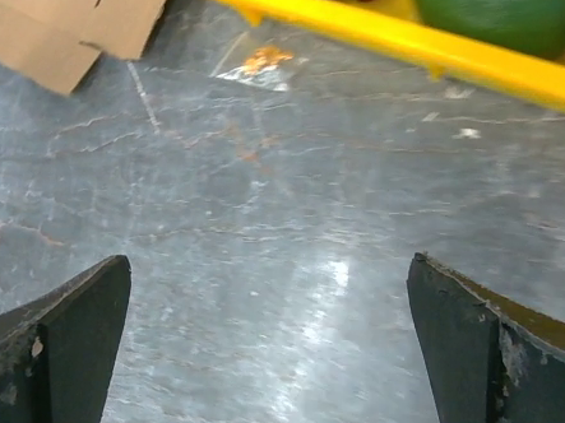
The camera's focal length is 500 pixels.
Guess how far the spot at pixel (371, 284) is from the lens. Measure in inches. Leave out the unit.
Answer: 11.1
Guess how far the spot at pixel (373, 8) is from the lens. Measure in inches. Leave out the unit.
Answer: 11.6
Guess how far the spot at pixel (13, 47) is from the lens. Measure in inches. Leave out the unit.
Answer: 16.7
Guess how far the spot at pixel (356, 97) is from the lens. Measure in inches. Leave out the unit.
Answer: 11.8
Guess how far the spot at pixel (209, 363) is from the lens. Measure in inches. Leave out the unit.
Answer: 12.4
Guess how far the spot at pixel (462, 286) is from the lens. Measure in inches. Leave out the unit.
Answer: 4.6
